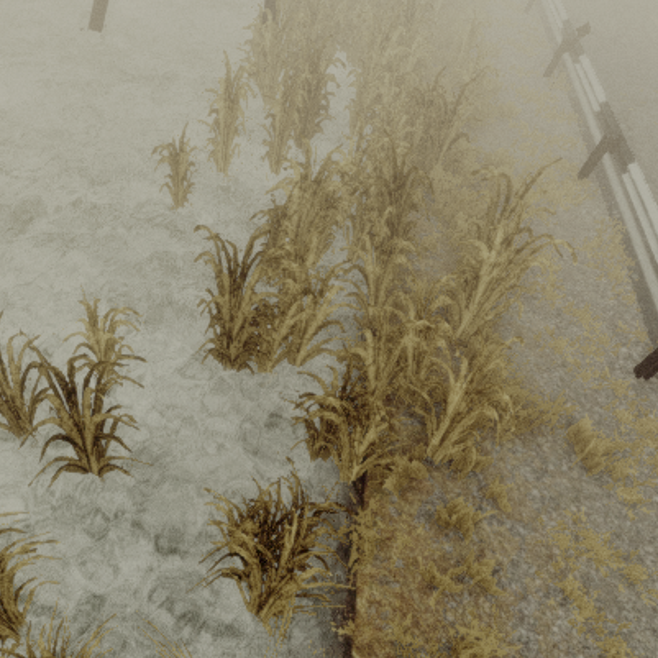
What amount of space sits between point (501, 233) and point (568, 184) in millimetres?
5274

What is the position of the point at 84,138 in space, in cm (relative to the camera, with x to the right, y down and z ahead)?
(-422, -323, 887)

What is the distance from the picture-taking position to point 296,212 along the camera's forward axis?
692 centimetres

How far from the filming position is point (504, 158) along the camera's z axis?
34.0ft

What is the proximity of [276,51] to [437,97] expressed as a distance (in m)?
3.35

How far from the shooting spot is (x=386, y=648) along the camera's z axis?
432cm

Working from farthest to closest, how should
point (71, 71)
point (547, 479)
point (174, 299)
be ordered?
point (71, 71) → point (174, 299) → point (547, 479)

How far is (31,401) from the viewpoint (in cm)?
475

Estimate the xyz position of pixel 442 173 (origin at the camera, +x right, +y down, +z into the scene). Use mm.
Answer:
(1680, -2365, 8850)

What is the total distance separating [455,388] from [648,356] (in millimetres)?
3692

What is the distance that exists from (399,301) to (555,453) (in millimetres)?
2621

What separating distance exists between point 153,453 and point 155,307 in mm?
2161

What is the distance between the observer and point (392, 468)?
17.3 ft

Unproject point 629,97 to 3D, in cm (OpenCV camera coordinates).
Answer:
(693, -534, 1432)

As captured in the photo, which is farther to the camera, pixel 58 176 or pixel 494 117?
pixel 494 117

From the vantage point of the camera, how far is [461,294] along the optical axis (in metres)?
6.69

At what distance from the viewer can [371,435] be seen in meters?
4.87

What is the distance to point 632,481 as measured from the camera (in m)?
6.24

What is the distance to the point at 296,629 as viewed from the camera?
4.43m

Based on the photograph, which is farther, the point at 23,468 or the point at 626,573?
the point at 626,573

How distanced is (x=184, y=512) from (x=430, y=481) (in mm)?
2554

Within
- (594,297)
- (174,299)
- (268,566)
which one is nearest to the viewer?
(268,566)

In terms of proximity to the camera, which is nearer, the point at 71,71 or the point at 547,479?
the point at 547,479
